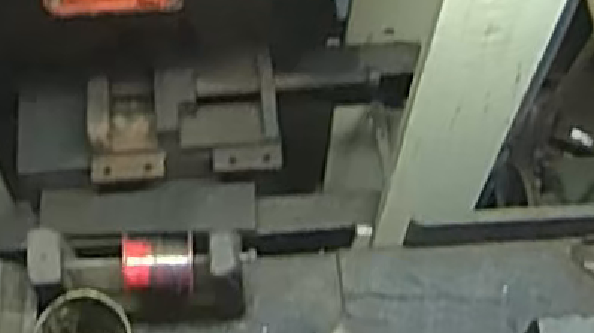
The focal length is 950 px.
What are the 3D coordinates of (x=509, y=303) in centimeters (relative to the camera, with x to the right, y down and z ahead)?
(19.9, 12.8, 88.8)

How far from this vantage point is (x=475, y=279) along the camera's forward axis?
89.6cm

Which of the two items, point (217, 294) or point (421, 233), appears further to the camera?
point (421, 233)

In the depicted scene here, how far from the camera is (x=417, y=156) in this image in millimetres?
976

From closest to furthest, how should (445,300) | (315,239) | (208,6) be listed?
(445,300), (315,239), (208,6)

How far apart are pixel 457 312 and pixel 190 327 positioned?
24.6 cm

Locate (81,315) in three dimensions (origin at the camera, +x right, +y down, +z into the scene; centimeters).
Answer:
(-18.3, 12.7, 80.2)

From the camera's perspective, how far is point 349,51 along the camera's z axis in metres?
1.30

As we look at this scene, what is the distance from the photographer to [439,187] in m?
1.05

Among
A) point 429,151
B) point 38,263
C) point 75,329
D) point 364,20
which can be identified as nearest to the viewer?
point 38,263

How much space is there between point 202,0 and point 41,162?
20.31 inches

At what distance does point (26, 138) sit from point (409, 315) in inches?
20.61

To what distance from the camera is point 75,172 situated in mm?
1135

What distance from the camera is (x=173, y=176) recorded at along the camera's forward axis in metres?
1.13

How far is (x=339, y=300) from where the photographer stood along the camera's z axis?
0.86 m

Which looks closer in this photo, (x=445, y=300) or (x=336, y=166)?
(x=445, y=300)

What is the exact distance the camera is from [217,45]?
5.025ft

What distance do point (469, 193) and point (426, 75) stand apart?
10.09 inches

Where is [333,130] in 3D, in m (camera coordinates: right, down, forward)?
(0.058, -0.057, 1.526)

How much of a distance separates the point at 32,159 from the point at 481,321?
559 mm

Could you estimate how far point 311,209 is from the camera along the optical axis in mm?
1172

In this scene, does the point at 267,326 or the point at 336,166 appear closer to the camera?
the point at 267,326

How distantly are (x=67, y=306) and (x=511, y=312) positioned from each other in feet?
1.32
